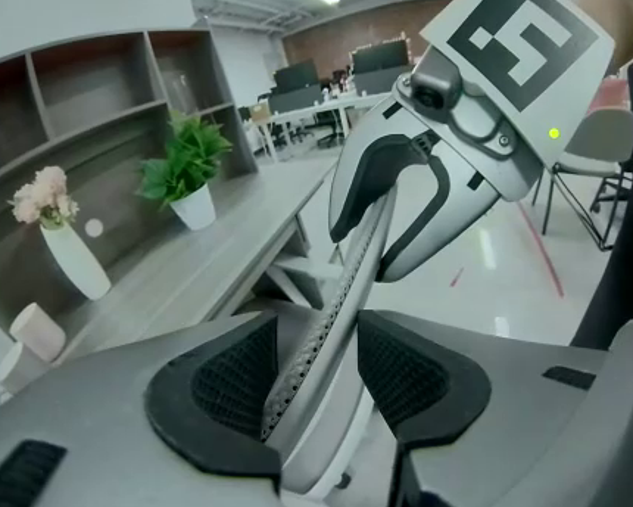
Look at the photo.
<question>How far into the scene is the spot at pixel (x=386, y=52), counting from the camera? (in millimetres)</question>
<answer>1664 millimetres, roughly.</answer>
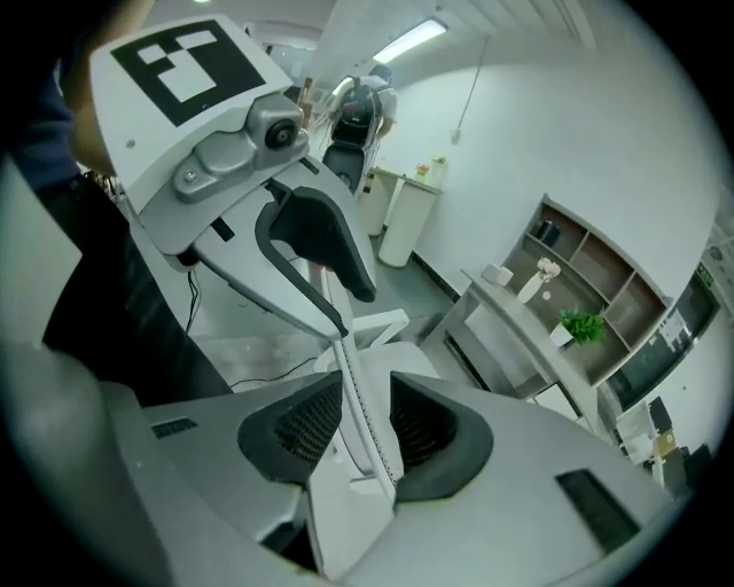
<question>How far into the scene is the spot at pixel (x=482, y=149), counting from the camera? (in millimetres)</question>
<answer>989 millimetres, roughly.</answer>
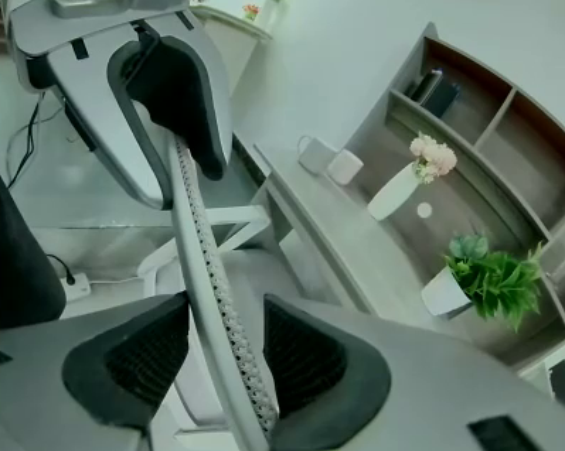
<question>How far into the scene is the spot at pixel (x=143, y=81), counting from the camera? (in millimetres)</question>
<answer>114 millimetres, roughly.</answer>
